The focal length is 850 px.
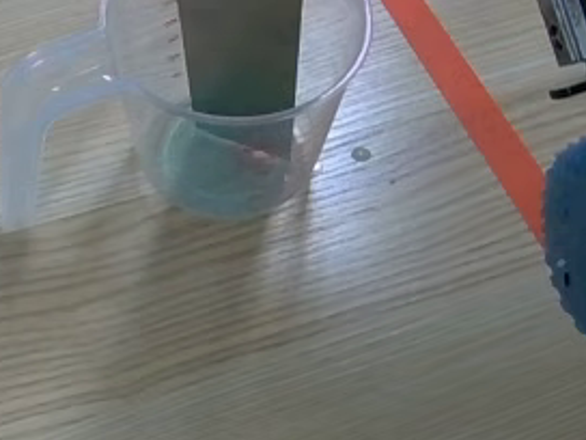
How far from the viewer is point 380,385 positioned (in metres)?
0.32

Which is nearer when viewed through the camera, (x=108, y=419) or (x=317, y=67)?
(x=108, y=419)

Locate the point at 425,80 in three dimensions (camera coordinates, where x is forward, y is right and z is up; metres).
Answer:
(0.394, 0.059, 0.063)

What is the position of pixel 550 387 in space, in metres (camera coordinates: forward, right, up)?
(0.330, 0.091, -0.059)

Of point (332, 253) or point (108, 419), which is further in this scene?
point (332, 253)

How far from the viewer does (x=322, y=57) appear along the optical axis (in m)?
0.33

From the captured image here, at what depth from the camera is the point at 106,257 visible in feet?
1.09

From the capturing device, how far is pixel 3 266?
0.32 metres

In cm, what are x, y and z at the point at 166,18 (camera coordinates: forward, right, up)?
(32.9, -5.0, 8.0)

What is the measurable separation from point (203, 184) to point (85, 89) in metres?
0.08

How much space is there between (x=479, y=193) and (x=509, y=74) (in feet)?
0.22

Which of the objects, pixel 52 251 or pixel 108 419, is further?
pixel 52 251

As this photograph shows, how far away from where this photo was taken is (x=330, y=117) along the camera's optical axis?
306mm

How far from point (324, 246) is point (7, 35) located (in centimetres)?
17.7

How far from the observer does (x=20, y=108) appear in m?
0.36

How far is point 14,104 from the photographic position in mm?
359

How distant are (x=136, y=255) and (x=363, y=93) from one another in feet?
0.42

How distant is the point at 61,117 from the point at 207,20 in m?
0.12

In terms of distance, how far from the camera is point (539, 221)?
36.4cm

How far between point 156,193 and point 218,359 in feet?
0.25

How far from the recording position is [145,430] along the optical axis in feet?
0.99
